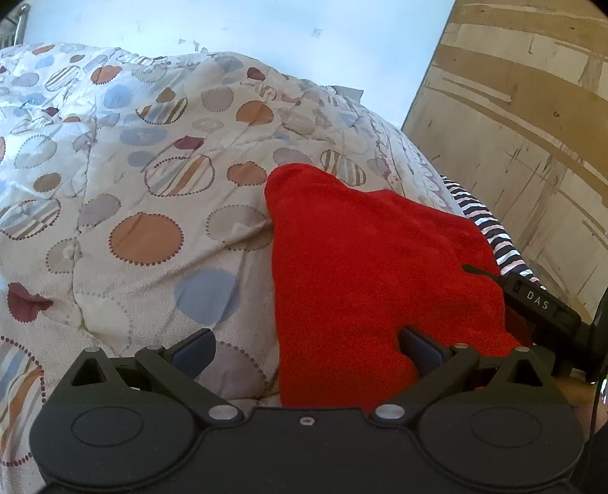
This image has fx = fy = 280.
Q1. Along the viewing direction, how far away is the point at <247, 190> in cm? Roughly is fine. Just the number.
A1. 30

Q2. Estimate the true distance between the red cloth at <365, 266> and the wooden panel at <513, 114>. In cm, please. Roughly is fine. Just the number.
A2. 105

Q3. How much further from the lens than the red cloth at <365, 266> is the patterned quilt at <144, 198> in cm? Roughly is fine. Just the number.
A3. 8

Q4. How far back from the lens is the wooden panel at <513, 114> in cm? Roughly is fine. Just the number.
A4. 72

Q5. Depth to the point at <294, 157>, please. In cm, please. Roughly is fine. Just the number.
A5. 38

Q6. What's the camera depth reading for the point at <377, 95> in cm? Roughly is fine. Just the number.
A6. 129

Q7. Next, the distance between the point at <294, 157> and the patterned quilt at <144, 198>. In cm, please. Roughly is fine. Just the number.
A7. 21

